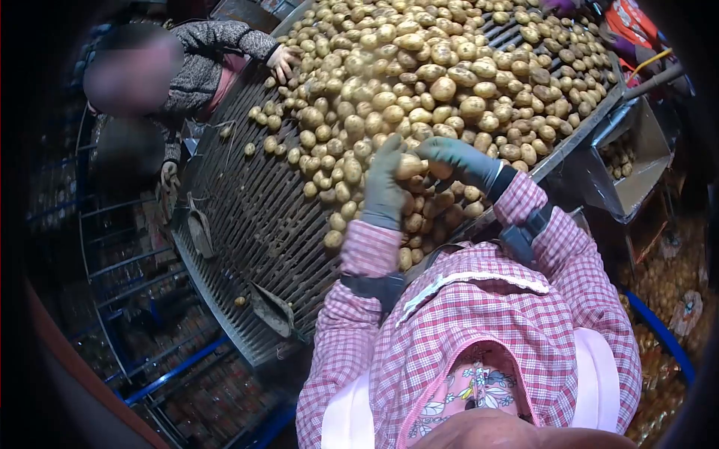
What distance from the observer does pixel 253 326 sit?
3.239 feet

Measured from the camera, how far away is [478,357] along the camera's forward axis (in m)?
0.18

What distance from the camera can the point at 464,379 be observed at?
0.525 ft

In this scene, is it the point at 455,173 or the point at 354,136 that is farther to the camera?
the point at 354,136

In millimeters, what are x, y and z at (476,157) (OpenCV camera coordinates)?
(173, -134, 337)

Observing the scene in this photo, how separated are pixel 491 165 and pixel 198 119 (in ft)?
6.18

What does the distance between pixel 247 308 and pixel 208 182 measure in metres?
0.63

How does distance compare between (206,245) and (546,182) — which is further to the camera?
(546,182)

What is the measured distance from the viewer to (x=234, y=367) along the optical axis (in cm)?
298.5

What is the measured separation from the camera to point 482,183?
34.8 centimetres

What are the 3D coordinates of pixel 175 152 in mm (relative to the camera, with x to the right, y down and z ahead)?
(-888, -389, 698)

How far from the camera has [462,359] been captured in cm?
18.1

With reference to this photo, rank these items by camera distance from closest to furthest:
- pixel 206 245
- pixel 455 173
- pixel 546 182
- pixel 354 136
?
pixel 455 173, pixel 354 136, pixel 206 245, pixel 546 182

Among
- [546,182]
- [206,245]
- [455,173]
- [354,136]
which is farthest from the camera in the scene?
[546,182]

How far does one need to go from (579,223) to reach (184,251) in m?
1.95

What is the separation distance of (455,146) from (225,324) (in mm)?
1379

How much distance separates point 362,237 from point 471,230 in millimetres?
288

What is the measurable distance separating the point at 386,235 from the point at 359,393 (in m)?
0.24

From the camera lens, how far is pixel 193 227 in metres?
0.90

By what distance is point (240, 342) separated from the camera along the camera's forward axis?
1.06 metres

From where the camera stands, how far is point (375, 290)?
1.293 ft

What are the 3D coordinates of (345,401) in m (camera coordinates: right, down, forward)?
(-0.028, 0.171, 0.196)
